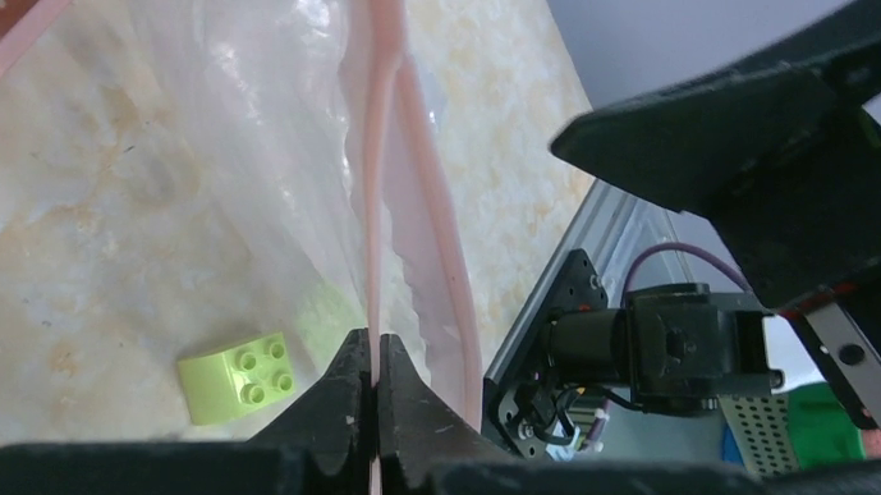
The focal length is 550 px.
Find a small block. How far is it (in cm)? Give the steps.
Location: (238, 376)
Edges: (186, 396), (292, 365)
Size in pixels = sqrt((292 - 186)^2 + (396 - 365)^2) = 110 px
Actual size ≈ 5.1 cm
Distance from the camera = focal length * actual size / size in pixels = 550 * 5.1 / 110 = 25.5 cm
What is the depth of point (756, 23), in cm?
50.6
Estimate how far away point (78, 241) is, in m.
0.23
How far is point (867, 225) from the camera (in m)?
0.15
